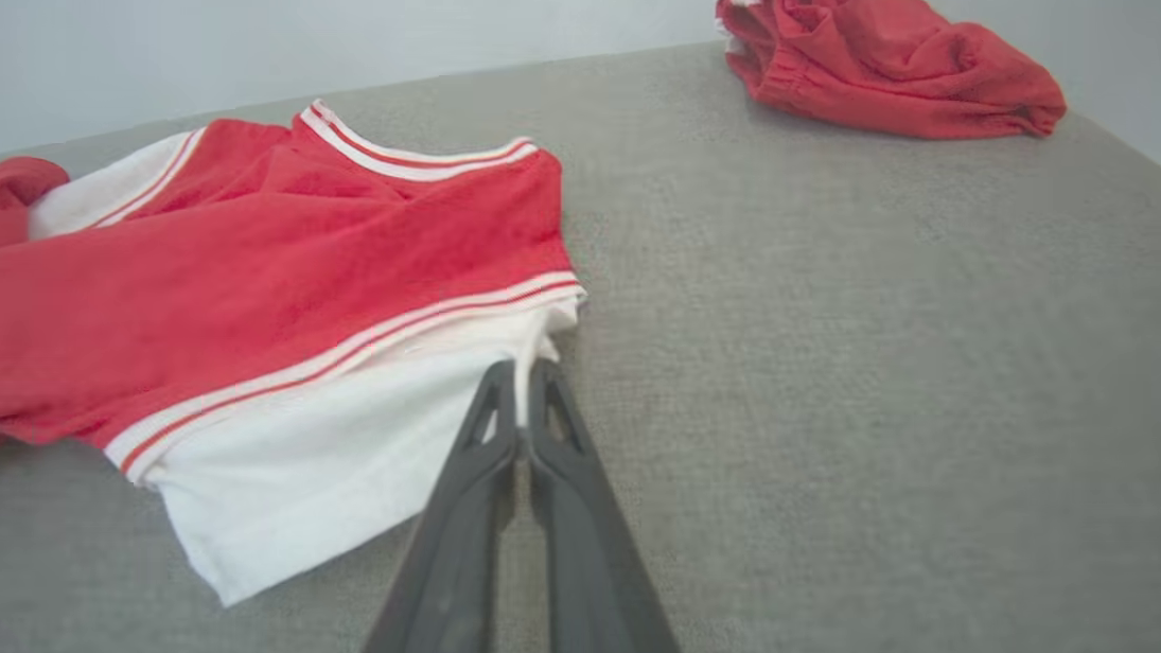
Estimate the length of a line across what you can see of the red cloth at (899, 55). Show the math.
True span: about 17.7 cm
Opposite edges: (719, 16), (1060, 91)
Span in the image = sqrt((1060 - 719)^2 + (91 - 16)^2) = 349 px
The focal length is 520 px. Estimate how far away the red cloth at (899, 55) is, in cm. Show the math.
Distance from the camera = focal length * true span / span in the image = 520 * 17.7 / 349 = 26.4 cm
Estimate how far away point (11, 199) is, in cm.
23.4
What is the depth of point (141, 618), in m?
0.143
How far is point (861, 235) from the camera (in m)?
0.209
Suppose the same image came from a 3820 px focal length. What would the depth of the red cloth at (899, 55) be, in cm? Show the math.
Distance from the camera = focal length * true span / span in the image = 3820 * 17.7 / 349 = 193.7 cm
